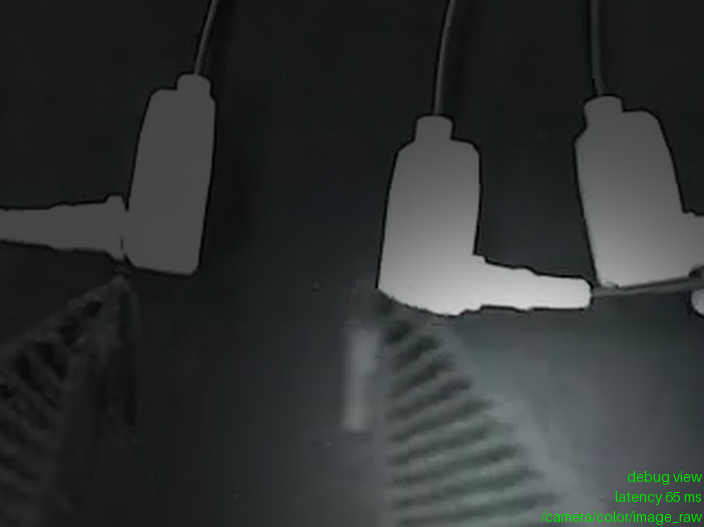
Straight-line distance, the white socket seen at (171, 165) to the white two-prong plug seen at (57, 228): 1.6 inches.
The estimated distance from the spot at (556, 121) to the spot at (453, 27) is 1.7 inches.
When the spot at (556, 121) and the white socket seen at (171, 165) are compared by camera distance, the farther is the spot at (556, 121).
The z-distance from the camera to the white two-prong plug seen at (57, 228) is 11.2 inches.
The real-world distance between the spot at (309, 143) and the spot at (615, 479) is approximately 5.5 inches.
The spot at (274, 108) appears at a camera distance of 11.9 inches.
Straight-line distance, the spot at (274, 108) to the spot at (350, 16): 1.5 inches.
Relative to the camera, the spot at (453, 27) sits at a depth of 12.3 inches.
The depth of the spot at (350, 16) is 12.0 inches.
